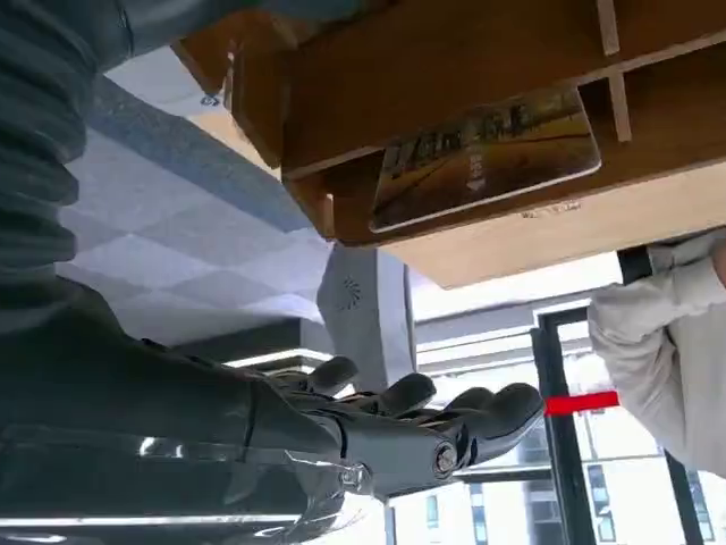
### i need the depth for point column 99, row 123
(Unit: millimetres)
1505 millimetres

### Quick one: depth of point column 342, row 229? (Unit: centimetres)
17.6 centimetres

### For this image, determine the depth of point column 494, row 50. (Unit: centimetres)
13.5 centimetres

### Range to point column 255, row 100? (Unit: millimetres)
160 millimetres

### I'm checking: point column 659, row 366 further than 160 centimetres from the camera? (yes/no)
no

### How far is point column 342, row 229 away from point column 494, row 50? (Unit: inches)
3.0 inches

